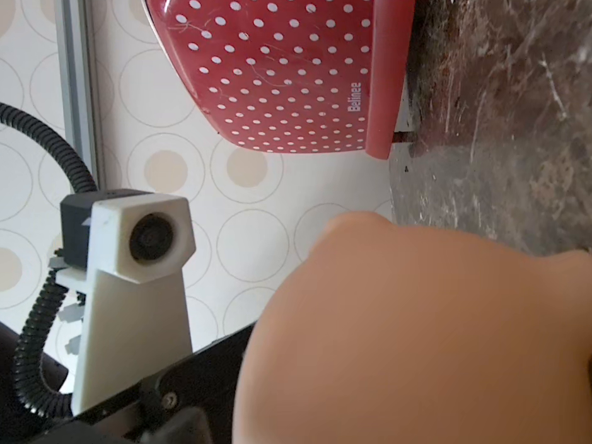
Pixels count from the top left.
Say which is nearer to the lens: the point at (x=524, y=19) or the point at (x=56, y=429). The closer one is the point at (x=524, y=19).
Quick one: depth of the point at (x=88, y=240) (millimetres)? 207 millimetres.
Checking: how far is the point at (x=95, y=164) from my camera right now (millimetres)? Roughly 677 millimetres.
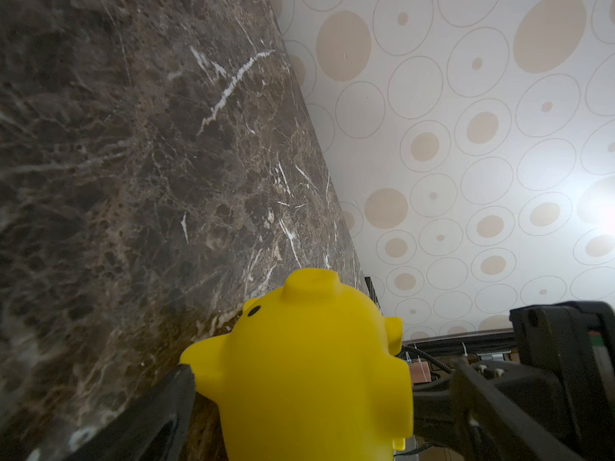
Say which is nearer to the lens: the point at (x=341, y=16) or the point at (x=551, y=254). The closer one is the point at (x=341, y=16).
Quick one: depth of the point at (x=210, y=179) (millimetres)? 190 millimetres.
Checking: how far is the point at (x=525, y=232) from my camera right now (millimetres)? Roughly 590 millimetres.
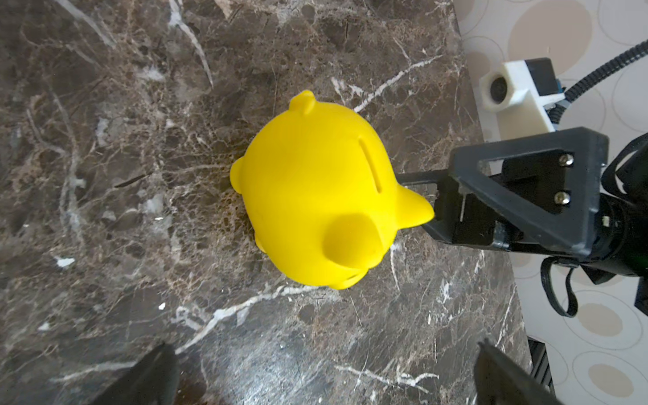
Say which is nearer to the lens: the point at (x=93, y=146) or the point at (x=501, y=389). The closer one is the point at (x=501, y=389).
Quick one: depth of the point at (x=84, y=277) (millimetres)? 169 millimetres.
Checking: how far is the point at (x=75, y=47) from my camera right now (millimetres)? Roughly 171 millimetres.
